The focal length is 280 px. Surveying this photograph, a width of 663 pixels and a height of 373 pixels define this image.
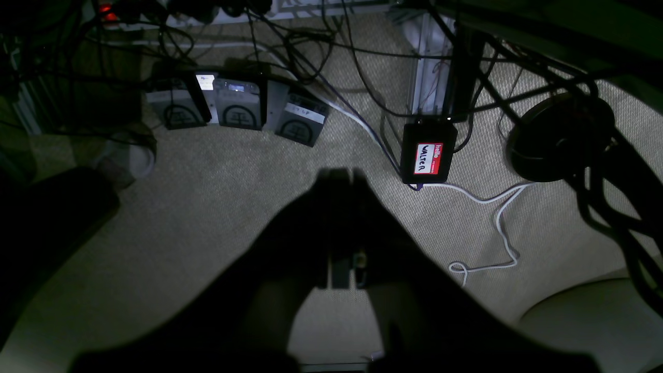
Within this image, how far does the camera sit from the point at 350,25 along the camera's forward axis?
1.514 ft

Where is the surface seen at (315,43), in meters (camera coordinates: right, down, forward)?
(-0.038, -0.250, 0.482)

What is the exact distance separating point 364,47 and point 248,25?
0.649 ft

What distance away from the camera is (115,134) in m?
0.58

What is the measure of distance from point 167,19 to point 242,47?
115mm

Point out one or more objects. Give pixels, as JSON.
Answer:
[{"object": "red name tag", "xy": [430, 156]}, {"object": "white cable", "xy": [484, 202]}]

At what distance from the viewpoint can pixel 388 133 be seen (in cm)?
57.4

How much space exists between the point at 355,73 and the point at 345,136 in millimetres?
124

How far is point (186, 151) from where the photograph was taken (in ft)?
1.99

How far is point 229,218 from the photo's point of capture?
0.72 m

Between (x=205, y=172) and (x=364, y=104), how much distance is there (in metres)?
0.39

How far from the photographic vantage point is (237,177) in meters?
0.64

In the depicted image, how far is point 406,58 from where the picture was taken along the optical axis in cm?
48.6

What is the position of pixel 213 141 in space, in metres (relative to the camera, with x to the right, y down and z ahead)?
(-0.262, -0.101, 0.595)

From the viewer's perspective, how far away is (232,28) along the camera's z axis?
18.59 inches
